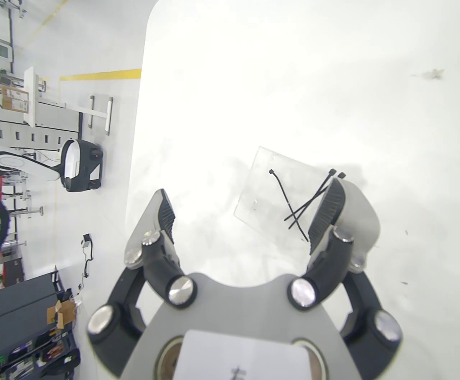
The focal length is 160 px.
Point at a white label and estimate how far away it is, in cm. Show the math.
Location: (238, 354)
Opposite edges: (179, 355), (318, 355)
Size in the image = 318 - 179 = 139 px
Actual size ≈ 3.8 cm
Depth = focal length × actual size / size in the image = 160 × 3.8 / 139 = 4.4 cm
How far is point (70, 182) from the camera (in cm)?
197.7
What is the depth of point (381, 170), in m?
0.152
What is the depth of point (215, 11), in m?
0.271
